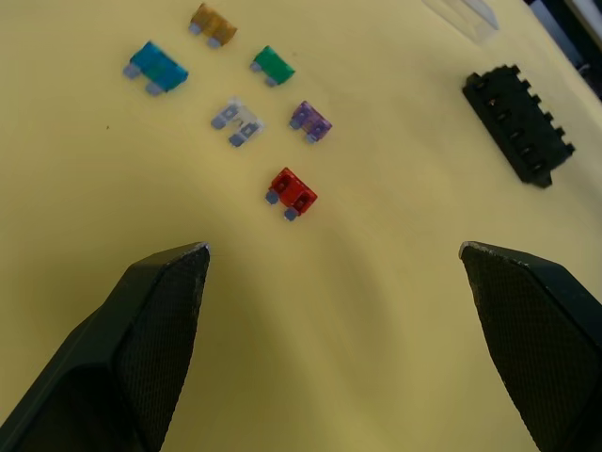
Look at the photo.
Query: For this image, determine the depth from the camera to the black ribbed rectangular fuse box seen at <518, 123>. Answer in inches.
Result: Somewhere near 10.9in.
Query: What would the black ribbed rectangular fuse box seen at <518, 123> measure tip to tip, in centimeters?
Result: It's 9.0cm long.
